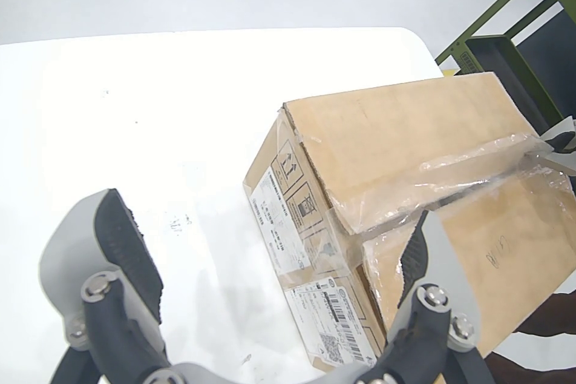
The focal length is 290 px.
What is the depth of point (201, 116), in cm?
39.1
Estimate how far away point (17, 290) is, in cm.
26.7
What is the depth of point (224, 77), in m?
0.422
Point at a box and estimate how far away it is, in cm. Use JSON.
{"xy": [344, 172], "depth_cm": 22.7}
